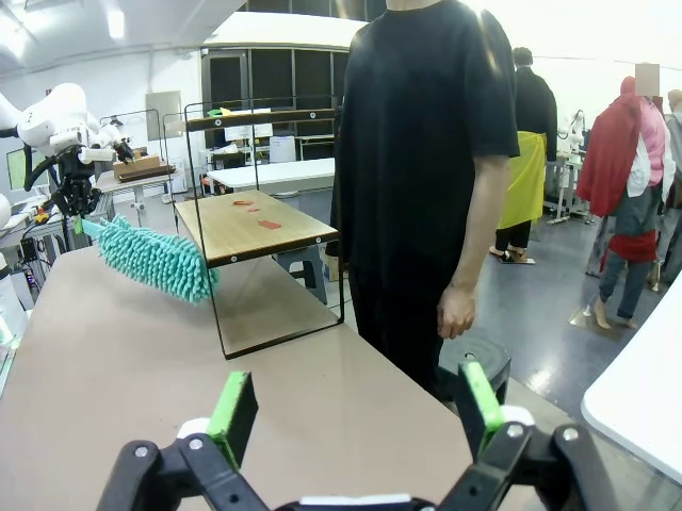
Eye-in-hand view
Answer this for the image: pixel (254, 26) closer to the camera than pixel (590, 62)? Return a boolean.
false
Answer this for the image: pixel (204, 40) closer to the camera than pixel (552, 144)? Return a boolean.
false
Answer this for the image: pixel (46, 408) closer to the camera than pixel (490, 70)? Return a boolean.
true
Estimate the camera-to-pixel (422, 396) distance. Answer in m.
roughly 0.47 m
